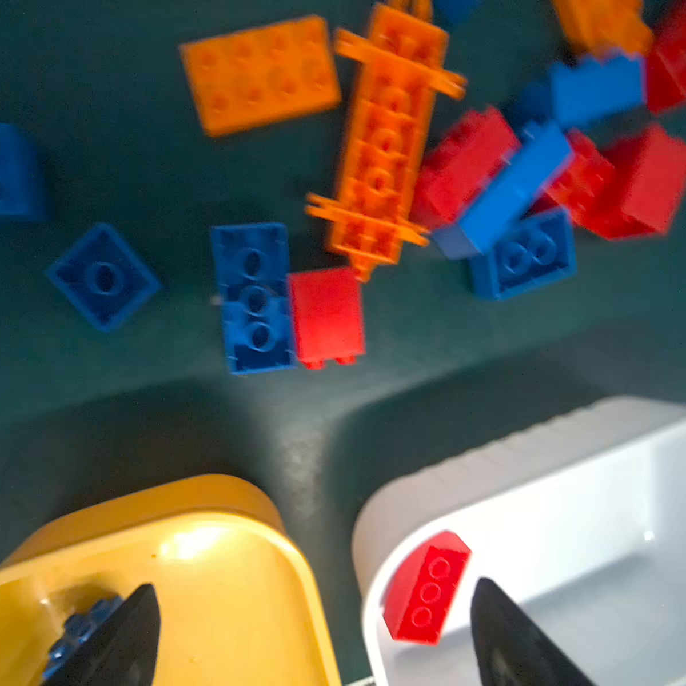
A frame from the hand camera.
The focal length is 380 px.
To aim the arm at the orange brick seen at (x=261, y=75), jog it 2.1 cm left and 12.2 cm up.
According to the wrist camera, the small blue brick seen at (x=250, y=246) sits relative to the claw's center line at 5.6 cm up.
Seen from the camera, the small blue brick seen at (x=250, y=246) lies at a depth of 17.9 cm.
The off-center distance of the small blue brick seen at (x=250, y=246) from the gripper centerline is 2.8 cm left.
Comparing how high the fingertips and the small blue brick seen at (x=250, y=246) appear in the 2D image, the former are lower.
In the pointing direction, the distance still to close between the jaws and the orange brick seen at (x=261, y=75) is 15.0 cm.
